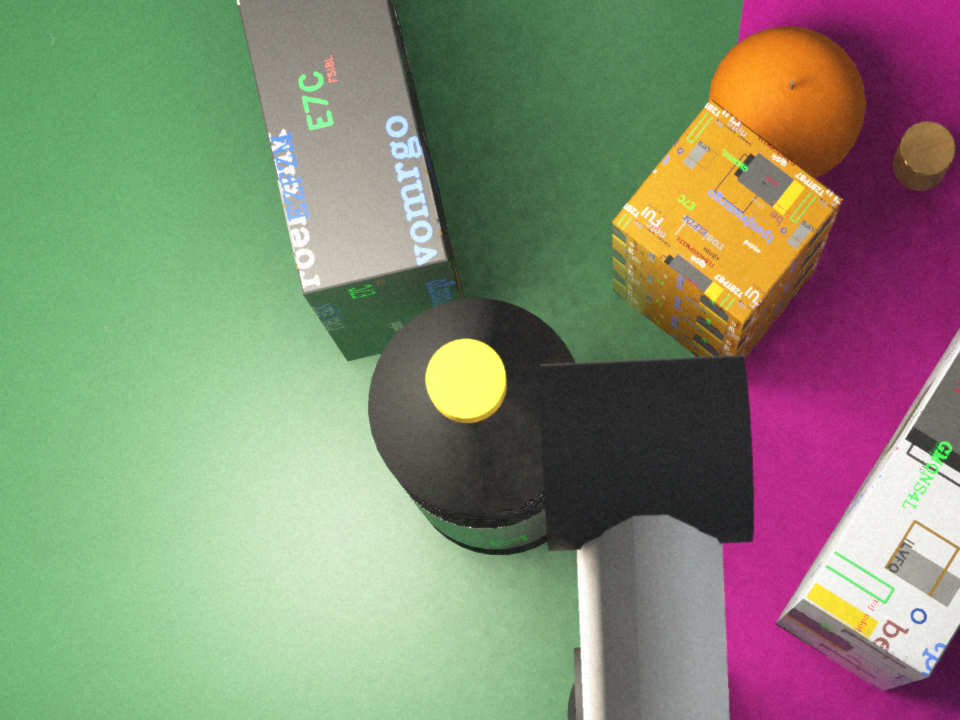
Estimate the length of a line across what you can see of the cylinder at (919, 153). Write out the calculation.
Real span ≈ 2.5 cm
Edge pixels: (900, 144), (947, 167)
Apparent span = √((947 - 900)² + (167 - 144)²) = 52 px
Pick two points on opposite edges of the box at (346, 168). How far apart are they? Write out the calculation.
Real span ≈ 6.9 cm
Edge pixels: (278, 184), (429, 149)
Apparent span = √((429 - 278)² + (184 - 149)²) = 155 px
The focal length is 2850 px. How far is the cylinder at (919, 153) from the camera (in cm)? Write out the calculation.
Depth = focal length · real span / apparent span = 2850 · 2.5 / 52 = 137.0 cm
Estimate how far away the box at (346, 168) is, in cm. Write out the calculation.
Depth = focal length · real span / apparent span = 2850 · 6.9 / 155 = 126.9 cm
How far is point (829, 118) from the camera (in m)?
1.337
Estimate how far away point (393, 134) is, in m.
1.206
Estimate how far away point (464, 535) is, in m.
1.279
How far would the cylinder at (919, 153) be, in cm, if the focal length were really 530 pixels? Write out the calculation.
Depth = focal length · real span / apparent span = 530 · 2.5 / 52 = 25.5 cm
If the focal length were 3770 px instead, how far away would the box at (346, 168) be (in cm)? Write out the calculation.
Depth = focal length · real span / apparent span = 3770 · 6.9 / 155 = 167.8 cm
